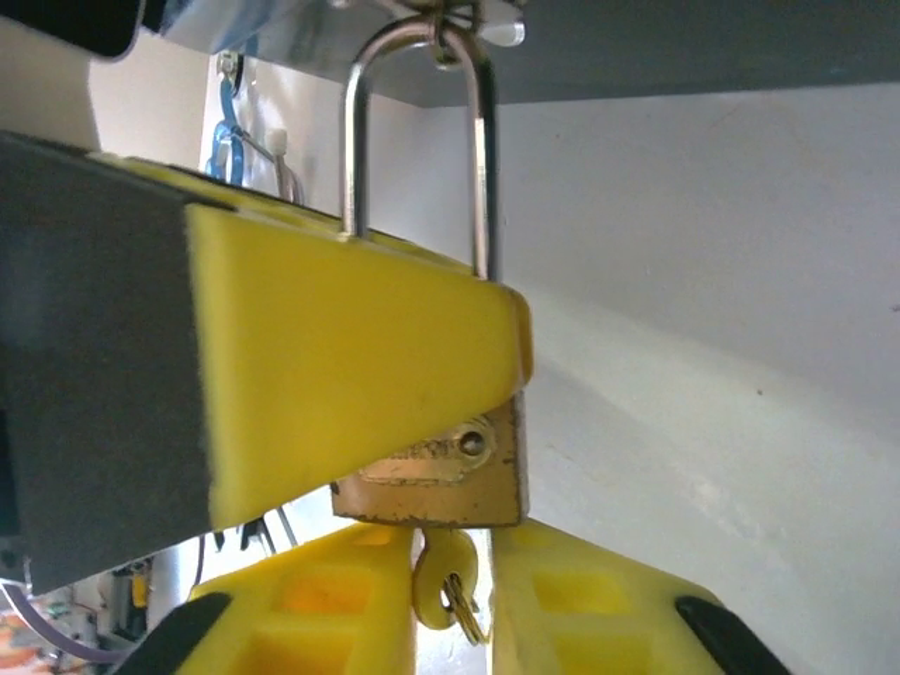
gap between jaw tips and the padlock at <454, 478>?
roughly 2.4 cm
